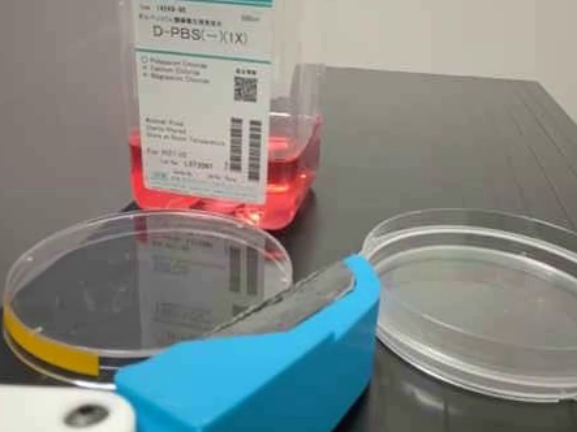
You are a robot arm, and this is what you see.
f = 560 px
**Where along the depth axis is the petri dish located at (511, 303), counting from the camera, in m?**
It's roughly 0.204 meters from the lens.

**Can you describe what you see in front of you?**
Two clear, round dishes sit on a dark table, and the left one has a yellow strip on its side. Behind them is a clear bottle with a white label and some red liquid inside. A blue gripper finger with a grey pad reaches in from the bottom of the view.

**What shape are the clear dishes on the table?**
The clear dishes are round and shallow.

**What's the difference between how far the spot at (362, 90) is and how far the spot at (162, 13) is from the camera, in m?**
Approximately 0.312 meters.

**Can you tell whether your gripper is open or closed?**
No, only one blue finger is clearly visible, so I can't tell whether the gripper is open or closed.

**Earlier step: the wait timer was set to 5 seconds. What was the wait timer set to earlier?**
The wait timer was set to 5 seconds.

